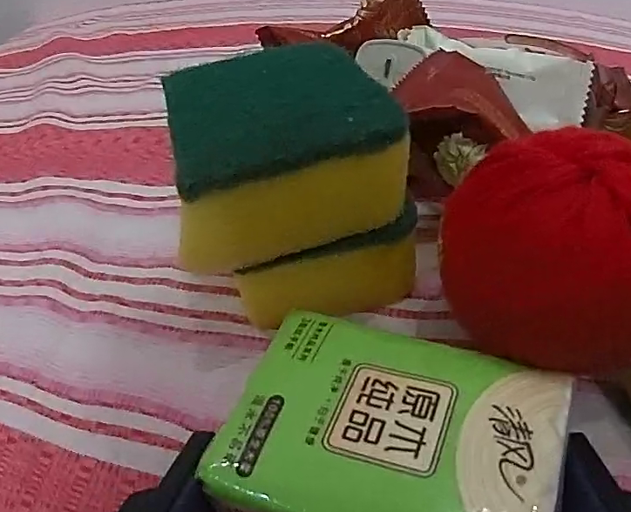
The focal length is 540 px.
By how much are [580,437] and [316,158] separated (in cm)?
7.7

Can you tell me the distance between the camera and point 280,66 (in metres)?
0.13

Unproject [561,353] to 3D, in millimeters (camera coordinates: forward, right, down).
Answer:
(93, 47, 18)

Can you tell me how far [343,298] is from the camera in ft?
0.44

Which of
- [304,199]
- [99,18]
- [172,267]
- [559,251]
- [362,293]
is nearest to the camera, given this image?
[559,251]

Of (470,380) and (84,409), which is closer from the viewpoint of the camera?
(470,380)

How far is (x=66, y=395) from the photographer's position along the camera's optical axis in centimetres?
13.1

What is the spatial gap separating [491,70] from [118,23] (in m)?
0.41

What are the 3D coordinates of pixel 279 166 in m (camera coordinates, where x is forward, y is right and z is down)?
(0.106, -0.007, -0.018)

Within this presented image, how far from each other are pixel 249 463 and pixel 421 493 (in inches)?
1.21

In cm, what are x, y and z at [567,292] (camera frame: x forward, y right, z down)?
(8.8, 4.5, 0.6)

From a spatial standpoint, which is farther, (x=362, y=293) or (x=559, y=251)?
(x=362, y=293)

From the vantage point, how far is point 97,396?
130 mm

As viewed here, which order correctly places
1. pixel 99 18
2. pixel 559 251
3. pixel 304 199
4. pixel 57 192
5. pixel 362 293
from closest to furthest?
1. pixel 559 251
2. pixel 304 199
3. pixel 362 293
4. pixel 57 192
5. pixel 99 18

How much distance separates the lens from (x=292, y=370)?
10.5 cm

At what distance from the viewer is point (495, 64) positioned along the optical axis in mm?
161

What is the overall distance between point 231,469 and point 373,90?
84mm

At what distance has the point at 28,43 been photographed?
476 mm

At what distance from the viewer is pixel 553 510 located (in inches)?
3.09

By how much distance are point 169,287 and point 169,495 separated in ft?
0.26

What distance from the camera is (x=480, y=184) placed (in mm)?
100

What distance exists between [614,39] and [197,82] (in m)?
0.37

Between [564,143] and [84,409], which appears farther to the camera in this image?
[84,409]
